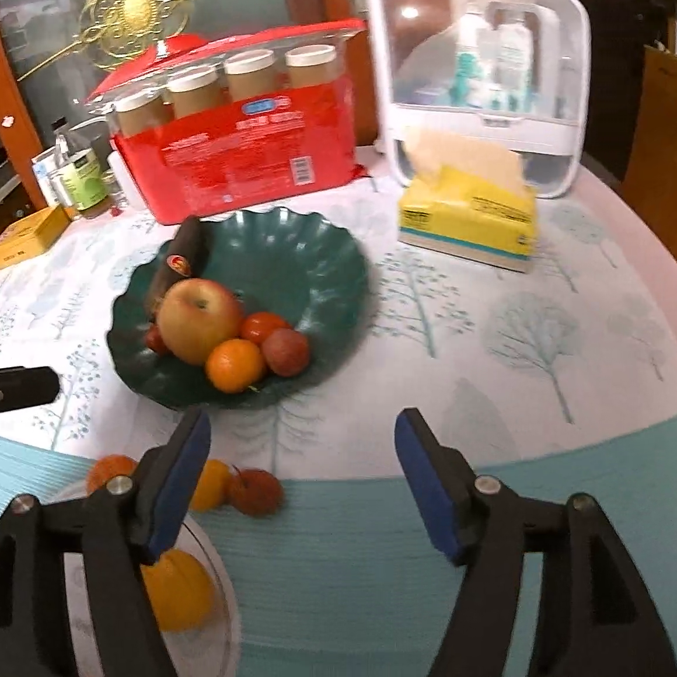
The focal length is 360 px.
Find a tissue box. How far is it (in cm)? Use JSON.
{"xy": [30, 236], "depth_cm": 48.3}
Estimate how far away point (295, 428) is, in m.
0.235
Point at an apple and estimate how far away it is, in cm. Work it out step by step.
Position in the image: (198, 312)
Edge pixels: (165, 344), (229, 290)
Apparent size = √((229 − 165)² + (344 − 290)²) = 84 px
Actual size ≈ 6.2 cm
Depth = focal length × actual size / apparent size = 360 × 6.2 / 84 = 26.6 cm
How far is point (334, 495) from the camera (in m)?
0.199
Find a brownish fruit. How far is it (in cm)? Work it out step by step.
Position in the image: (286, 349)
Edge pixels: (285, 328), (285, 376)
Apparent size = 376 − 328 = 48 px
Actual size ≈ 3.2 cm
Depth = focal length × actual size / apparent size = 360 × 3.2 / 48 = 24.0 cm
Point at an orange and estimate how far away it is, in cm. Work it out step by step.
Position in the image: (234, 367)
Edge pixels: (210, 381), (259, 348)
Apparent size = √((259 − 210)² + (381 − 348)²) = 59 px
Actual size ≈ 4.0 cm
Depth = focal length × actual size / apparent size = 360 × 4.0 / 59 = 24.4 cm
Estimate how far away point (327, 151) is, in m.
0.397
